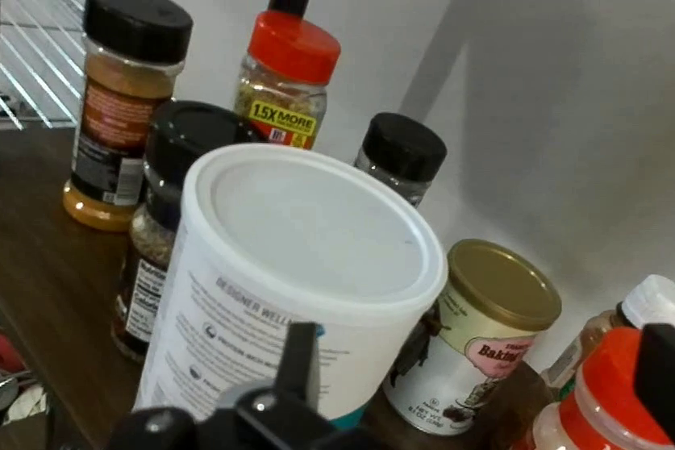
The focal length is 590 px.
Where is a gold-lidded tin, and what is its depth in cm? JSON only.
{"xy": [468, 339], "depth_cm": 31.5}
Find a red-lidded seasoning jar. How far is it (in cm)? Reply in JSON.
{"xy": [610, 403], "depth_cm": 24.9}
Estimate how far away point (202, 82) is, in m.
0.79
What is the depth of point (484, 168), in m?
0.56
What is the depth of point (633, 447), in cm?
25.0
